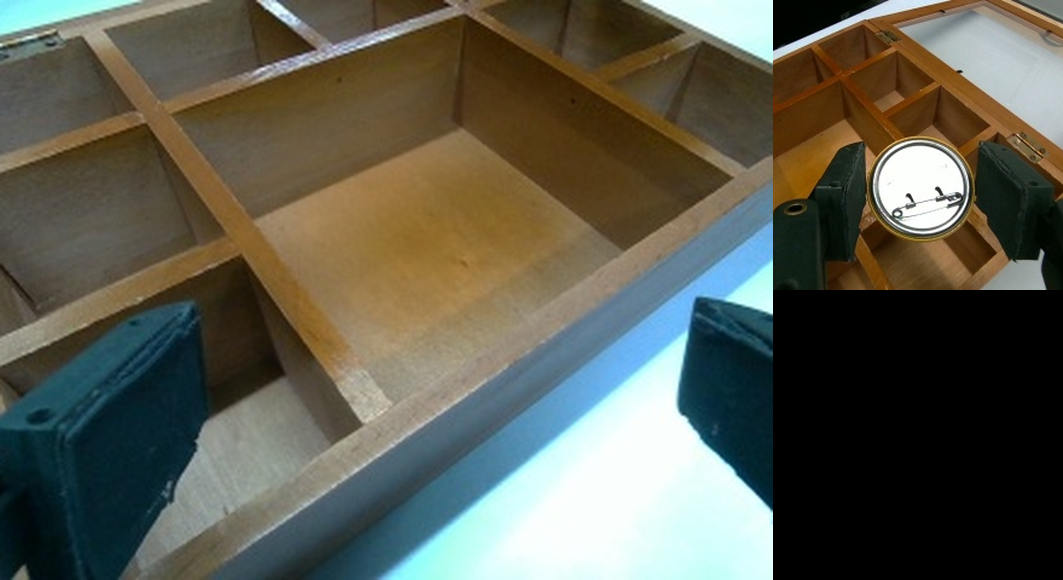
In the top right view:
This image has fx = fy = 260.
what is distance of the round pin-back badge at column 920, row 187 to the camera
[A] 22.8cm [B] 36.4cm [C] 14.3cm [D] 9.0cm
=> D
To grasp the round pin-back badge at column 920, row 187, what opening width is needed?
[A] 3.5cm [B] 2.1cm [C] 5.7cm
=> A
